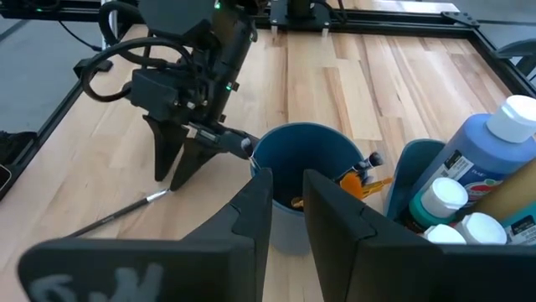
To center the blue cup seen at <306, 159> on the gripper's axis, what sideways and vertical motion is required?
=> 2.5 centimeters to the right / 3.5 centimeters down
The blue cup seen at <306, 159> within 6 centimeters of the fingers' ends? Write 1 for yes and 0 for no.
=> 0
